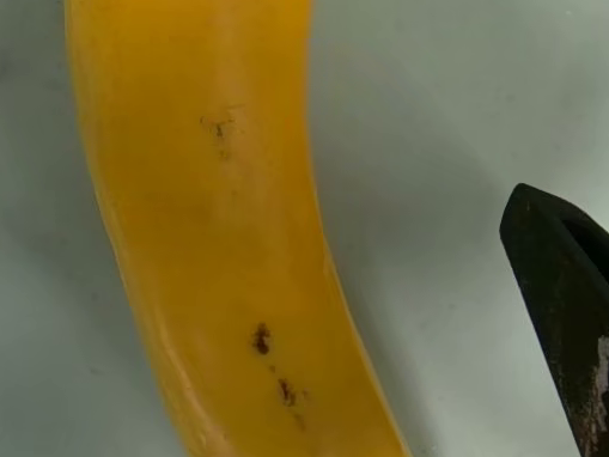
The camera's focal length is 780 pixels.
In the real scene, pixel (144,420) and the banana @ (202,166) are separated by 2.7 inches, point to point.
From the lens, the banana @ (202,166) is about 4.0 inches away.
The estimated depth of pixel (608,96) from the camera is 5.9 inches.
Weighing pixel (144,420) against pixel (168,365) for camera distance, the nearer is pixel (168,365).
